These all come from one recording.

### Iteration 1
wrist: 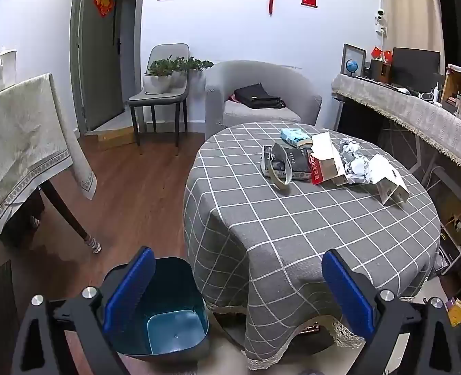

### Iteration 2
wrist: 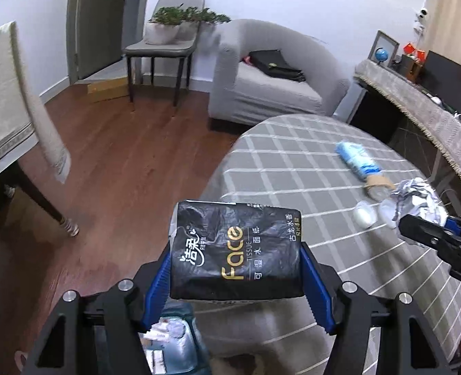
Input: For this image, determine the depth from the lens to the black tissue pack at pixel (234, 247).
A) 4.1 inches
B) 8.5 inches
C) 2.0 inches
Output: A
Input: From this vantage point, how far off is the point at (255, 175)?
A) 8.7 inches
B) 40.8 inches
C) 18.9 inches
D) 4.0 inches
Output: A
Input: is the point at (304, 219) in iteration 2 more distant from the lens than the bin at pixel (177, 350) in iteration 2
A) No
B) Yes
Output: A
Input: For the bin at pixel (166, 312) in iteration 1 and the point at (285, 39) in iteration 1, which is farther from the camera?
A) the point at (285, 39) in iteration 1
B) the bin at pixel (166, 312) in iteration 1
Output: A
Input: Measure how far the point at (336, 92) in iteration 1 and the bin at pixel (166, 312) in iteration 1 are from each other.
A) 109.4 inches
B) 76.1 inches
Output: B
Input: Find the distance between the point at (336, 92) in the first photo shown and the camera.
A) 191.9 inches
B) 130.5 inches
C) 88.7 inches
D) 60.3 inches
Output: D
